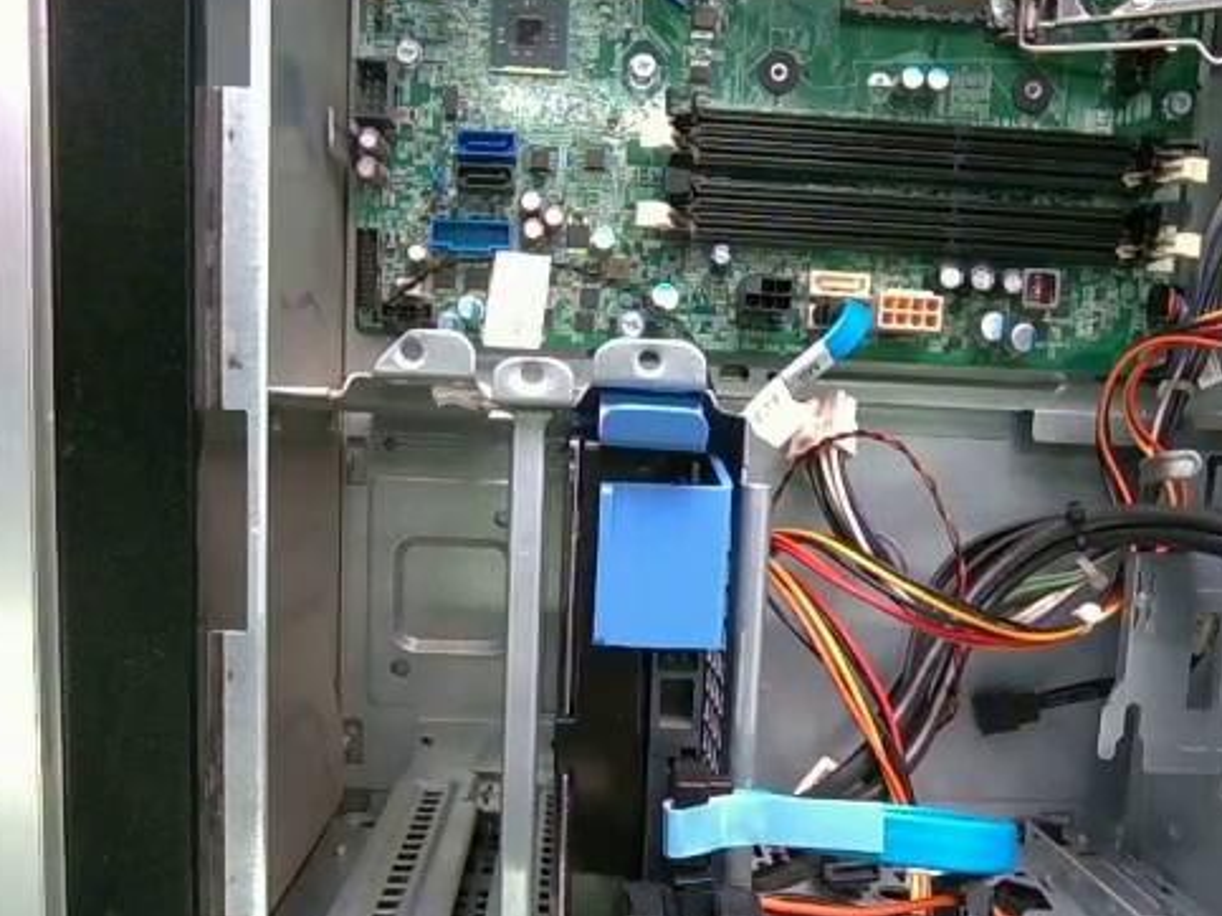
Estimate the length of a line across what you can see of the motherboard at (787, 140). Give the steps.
Actual size ≈ 23.6 cm
Endpoints: (349, 127), (1194, 153)
Apparent size = √((1194 − 349)² + (153 − 127)²) = 845 px
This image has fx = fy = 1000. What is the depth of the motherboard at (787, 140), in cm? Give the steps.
Depth = focal length × actual size ÷ apparent size = 1000 × 23.6 ÷ 845 = 27.9 cm
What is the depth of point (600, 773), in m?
0.165
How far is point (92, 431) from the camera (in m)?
0.135
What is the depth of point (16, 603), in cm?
31.0
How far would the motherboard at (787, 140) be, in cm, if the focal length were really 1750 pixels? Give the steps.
Depth = focal length × actual size ÷ apparent size = 1750 × 23.6 ÷ 845 = 48.9 cm
